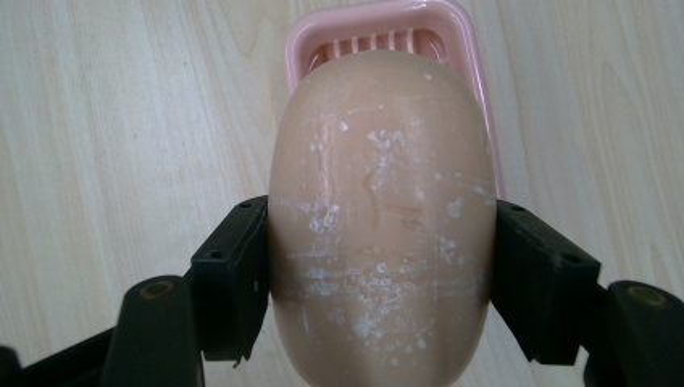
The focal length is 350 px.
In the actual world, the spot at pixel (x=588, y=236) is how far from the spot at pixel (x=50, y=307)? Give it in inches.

11.1 in

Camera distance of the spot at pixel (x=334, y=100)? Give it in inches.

2.9 in

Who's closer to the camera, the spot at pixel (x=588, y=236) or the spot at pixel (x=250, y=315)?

the spot at pixel (x=250, y=315)

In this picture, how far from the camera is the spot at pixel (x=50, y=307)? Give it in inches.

7.1 in

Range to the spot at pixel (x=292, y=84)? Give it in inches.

5.9 in

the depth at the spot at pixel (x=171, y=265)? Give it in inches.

7.1 in

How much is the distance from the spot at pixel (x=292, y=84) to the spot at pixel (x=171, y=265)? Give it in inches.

4.4 in

